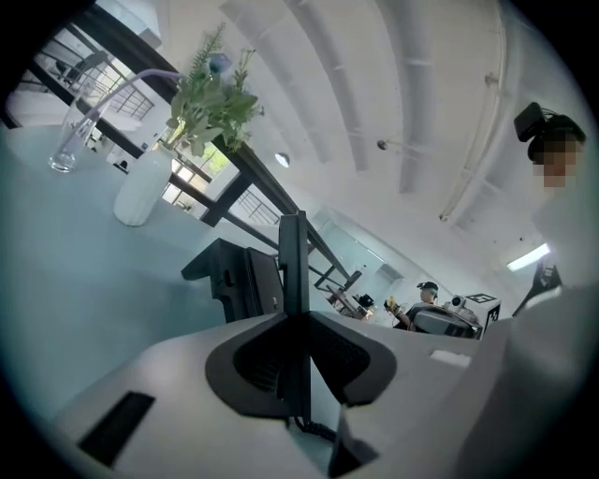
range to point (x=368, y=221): 11 feet
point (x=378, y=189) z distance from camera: 11 feet
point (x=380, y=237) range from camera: 10 feet
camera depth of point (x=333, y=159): 14 feet
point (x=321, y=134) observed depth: 12 feet
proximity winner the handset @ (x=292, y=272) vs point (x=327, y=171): the handset @ (x=292, y=272)
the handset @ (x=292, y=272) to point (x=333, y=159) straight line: 17 feet
